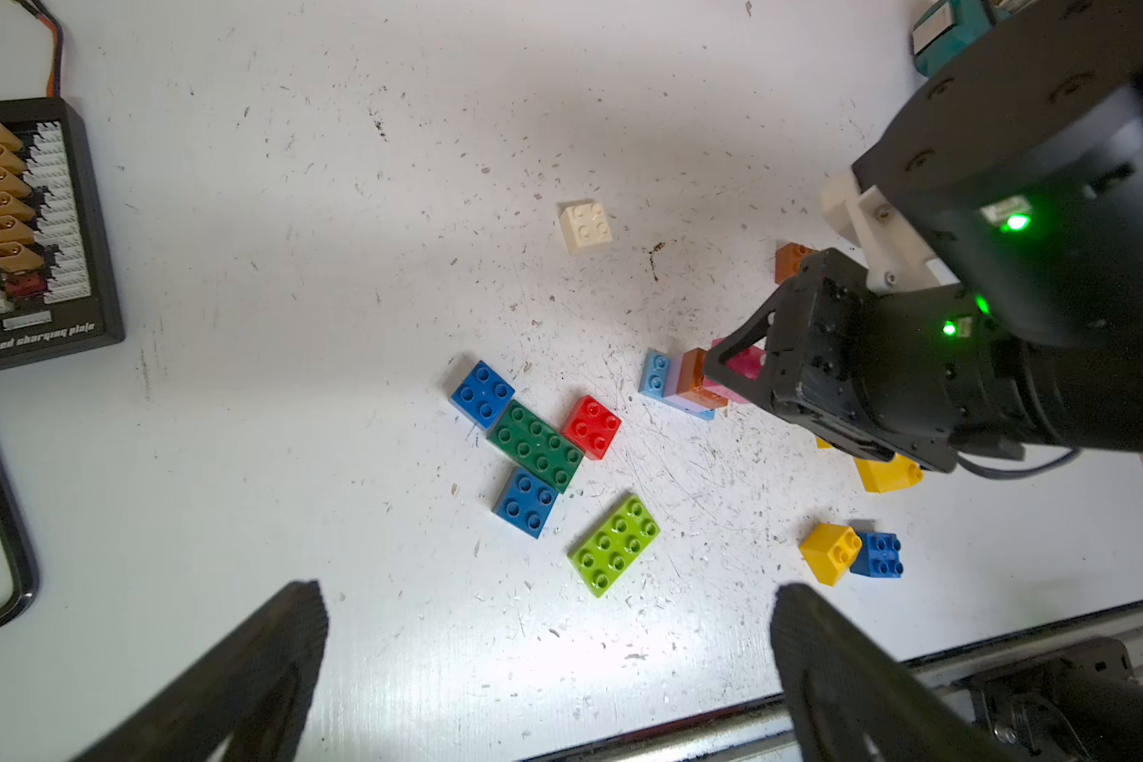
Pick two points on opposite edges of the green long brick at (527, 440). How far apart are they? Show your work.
Actual size: about 6.2 cm
Edges: (499, 419), (573, 474)
Size in the image = sqrt((573 - 499)^2 + (474 - 419)^2) = 92 px
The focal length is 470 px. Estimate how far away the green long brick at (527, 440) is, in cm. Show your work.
Distance from the camera = focal length * actual size / size in the image = 470 * 6.2 / 92 = 31.7 cm
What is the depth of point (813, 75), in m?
0.50
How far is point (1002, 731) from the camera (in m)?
0.36
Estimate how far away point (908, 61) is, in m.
0.55
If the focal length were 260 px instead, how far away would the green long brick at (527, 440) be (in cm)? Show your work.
Distance from the camera = focal length * actual size / size in the image = 260 * 6.2 / 92 = 17.5 cm
